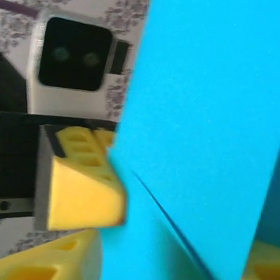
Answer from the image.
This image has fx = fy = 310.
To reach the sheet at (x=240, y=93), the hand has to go right.
